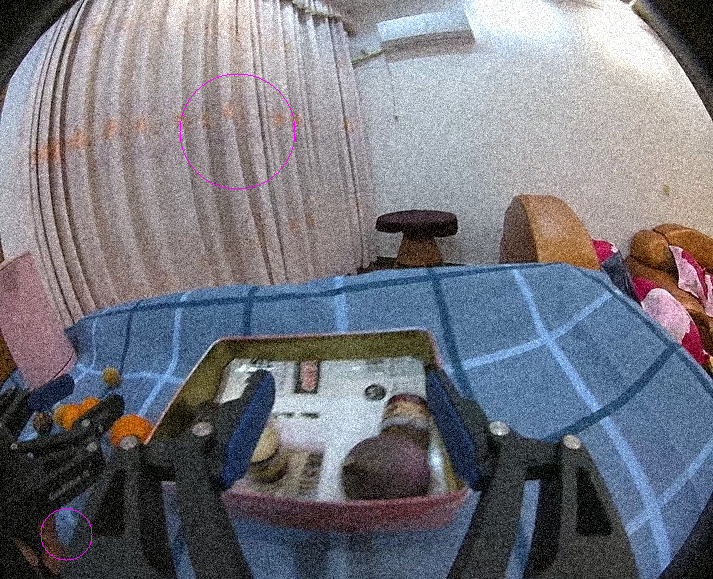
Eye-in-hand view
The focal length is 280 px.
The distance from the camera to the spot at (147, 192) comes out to 0.83 meters.
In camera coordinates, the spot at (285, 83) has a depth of 1.26 meters.
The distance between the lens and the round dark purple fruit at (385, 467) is 0.11 meters.
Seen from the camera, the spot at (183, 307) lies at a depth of 0.30 meters.
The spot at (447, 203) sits 2.15 meters from the camera.
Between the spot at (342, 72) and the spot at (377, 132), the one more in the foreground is the spot at (342, 72).
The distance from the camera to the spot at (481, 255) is 2.21 meters.
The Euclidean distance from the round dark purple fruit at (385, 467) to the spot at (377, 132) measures 2.57 meters.
